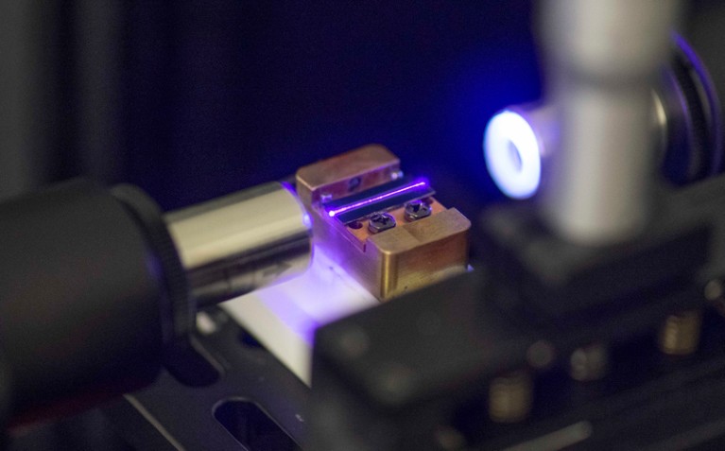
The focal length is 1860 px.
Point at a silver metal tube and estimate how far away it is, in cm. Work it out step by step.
Pixel: (241, 241)
Edge pixels: (181, 258), (309, 222)
Span in the image = √((309 − 181)² + (258 − 222)²) = 133 px
Real span ≈ 2.5 cm
Depth = focal length × real span / span in the image = 1860 × 2.5 / 133 = 35.0 cm
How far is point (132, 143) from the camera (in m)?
0.44
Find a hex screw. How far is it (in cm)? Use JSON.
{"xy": [510, 397], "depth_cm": 31.2}
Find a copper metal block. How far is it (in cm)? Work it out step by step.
Pixel: (388, 247)
Edge pixels: (302, 167), (448, 275)
Span in the image = √((448 − 302)² + (275 − 167)²) = 182 px
Real span ≈ 3.6 cm
Depth = focal length × real span / span in the image = 1860 × 3.6 / 182 = 36.8 cm
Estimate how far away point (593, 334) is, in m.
0.31
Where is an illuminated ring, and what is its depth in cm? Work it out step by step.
Pixel: (512, 154)
Edge pixels: (502, 112), (523, 198)
Span in the image = √((523 − 502)² + (198 − 112)²) = 89 px
Real span ≈ 1.7 cm
Depth = focal length × real span / span in the image = 1860 × 1.7 / 89 = 35.5 cm
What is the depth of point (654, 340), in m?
0.33
